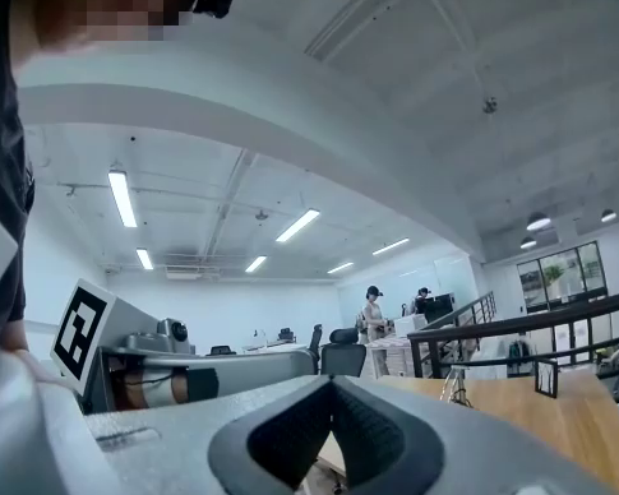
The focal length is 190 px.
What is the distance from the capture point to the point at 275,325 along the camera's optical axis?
588.8cm

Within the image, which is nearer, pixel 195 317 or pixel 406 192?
pixel 406 192

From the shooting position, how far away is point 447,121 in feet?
7.374

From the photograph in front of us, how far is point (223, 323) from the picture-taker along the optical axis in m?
5.164

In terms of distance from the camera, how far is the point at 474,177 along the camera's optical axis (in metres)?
3.313

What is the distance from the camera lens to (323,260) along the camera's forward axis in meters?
6.924

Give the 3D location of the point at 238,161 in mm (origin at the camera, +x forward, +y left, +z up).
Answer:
(2527, 975, 1179)

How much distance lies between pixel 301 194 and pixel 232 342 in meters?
4.506

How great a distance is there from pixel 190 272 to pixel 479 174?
24.134ft

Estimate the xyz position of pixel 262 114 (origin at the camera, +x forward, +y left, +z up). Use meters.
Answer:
(0.868, 0.240, 0.654)

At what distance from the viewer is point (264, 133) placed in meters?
0.940

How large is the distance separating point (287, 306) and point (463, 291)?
5.450 m

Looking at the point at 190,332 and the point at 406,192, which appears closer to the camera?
the point at 406,192

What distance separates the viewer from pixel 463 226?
10.874 feet

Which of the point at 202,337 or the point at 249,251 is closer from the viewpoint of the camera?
the point at 202,337

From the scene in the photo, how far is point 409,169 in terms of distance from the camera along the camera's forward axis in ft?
6.199

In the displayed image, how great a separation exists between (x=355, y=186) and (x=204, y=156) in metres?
2.133
